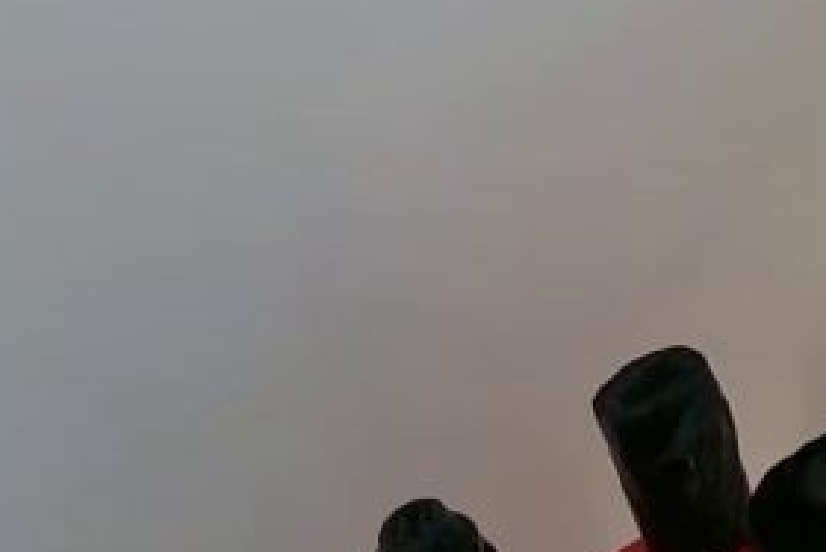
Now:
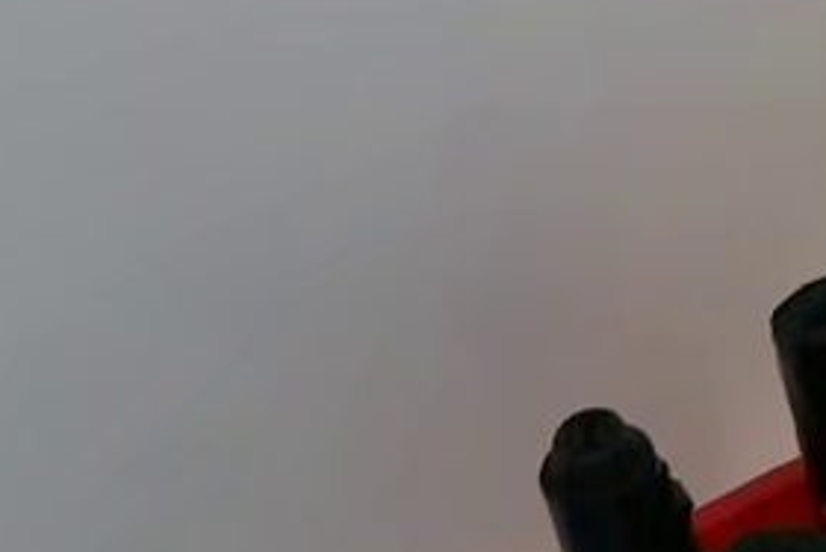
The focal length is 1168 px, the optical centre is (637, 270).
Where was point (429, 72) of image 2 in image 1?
[268, 186]
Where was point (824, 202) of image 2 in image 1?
[675, 281]
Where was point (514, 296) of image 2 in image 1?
[372, 395]
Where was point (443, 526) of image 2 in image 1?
out of view
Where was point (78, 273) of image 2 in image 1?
out of view
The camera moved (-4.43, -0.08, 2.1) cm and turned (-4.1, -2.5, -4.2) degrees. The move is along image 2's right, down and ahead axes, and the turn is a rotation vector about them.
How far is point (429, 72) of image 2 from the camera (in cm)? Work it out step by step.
In image 1: (268, 186)
Lens distortion: small
With the camera's turn undone = (268, 186) rotated by (4.1, 2.5, 4.2) degrees = (331, 78)
Shift in x = 331 − 429 = -98 px
Pixels from centre = 331 − 637 = -306 px
Depth = (focal length × move right − pixels from centre × move ahead) ÷ shift = (1168 × (-4.43) − (-306) × 2.1) ÷ (-98) = (-5174.24 − (-642.6)) ÷ (-98) = -4531.64 ÷ (-98) = 46.2 cm
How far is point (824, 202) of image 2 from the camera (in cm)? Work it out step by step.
In image 1: (675, 281)
Lens distortion: small
With the camera's turn undone = (675, 281) rotated by (4.1, 2.5, 4.2) degrees = (728, 202)
Shift in x = 728 − 824 = -96 px
Pixels from centre = 728 − 637 = 91 px
Depth = (focal length × move right − pixels from centre × move ahead) ÷ shift = (1168 × (-4.43) − 91 × 2.1) ÷ (-96) = (-5174.24 − 191.1) ÷ (-96) = -5365.34 ÷ (-96) = 55.9 cm
